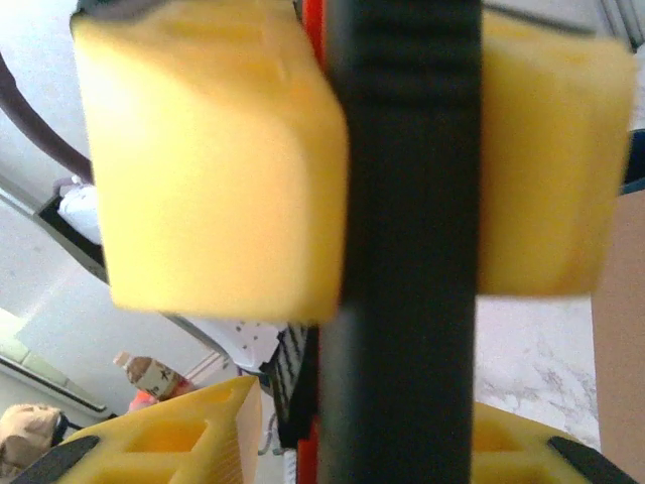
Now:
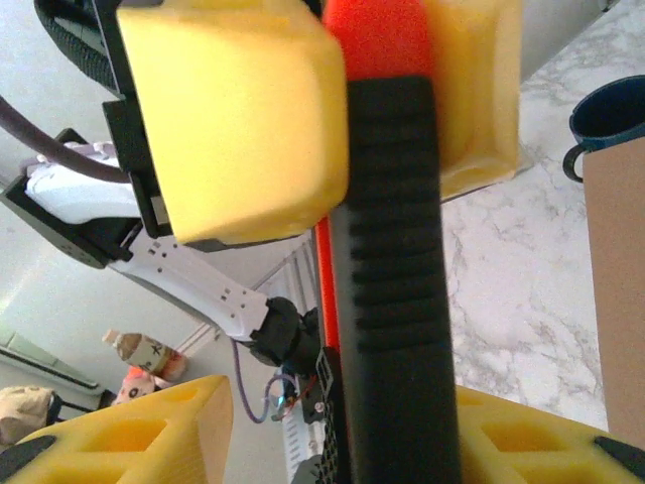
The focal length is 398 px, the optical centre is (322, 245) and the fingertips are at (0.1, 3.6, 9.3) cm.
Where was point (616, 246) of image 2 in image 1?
[617, 295]
